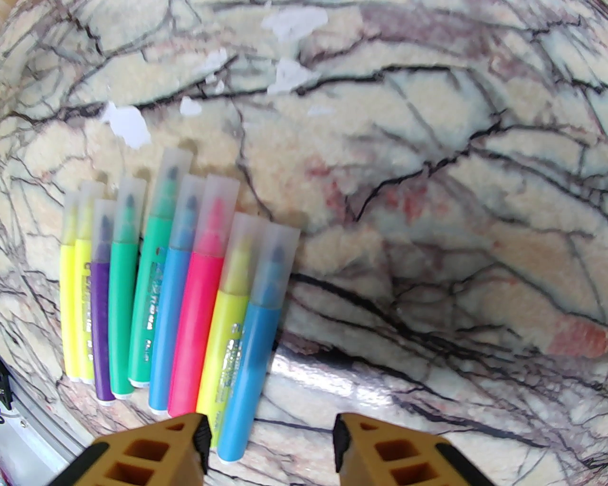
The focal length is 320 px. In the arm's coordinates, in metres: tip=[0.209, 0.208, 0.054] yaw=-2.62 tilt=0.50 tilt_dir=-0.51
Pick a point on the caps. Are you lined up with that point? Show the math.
Caps: at (218, 208)
Going straight down, the gripper lands at: (311, 346)
Offset right in the picture ~ -0.040 m
Offset up in the picture ~ 0.063 m
Picture right, in the arm's axes = (cos(yaw), sin(yaw)) = (cos(-2.62), sin(-2.62)) = (-0.867, -0.498)
Picture up, in the arm's axes = (-sin(yaw), cos(yaw)) = (0.498, -0.867)
Move = offset right * picture right + offset up * picture up = -0.040 * (-0.867, -0.498) + 0.063 * (0.498, -0.867) = (0.066, -0.035) m
Goal = tip + move = (0.209, 0.208) + (0.066, -0.035) = (0.275, 0.173) m
Distance to move = sqrt(0.066**2 + (-0.035)**2) = 0.075 m
Lined up (within 0.02 m)? 0.075 >= 0.02, so no
